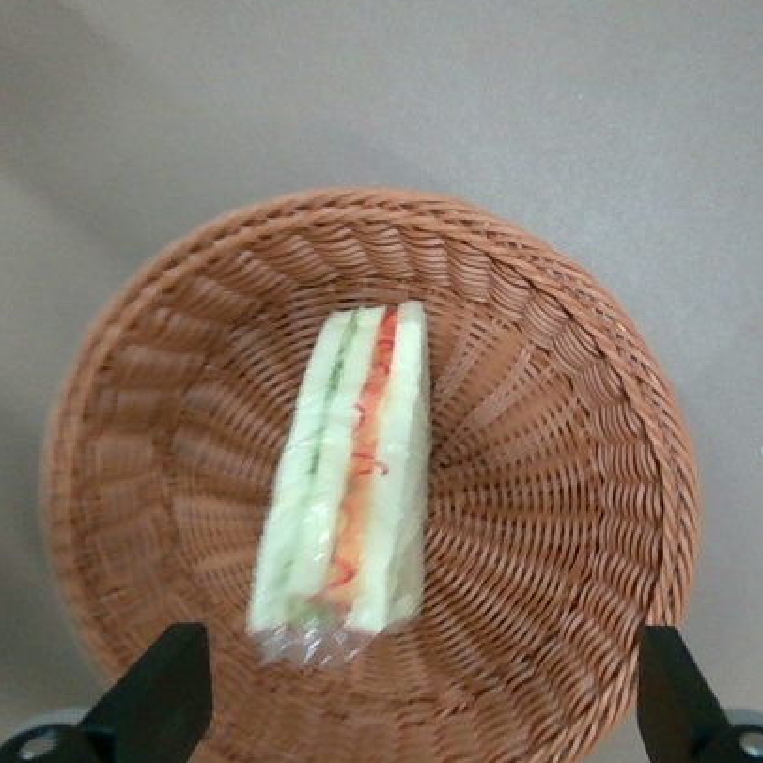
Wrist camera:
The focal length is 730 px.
For alignment with the reddish-brown wicker basket at (x=560, y=544), is a rightward move of the end effector required? Reply YES or NO. YES
Approach-axis distance from fingertips to the reddish-brown wicker basket at (x=560, y=544), please. around 192 millimetres
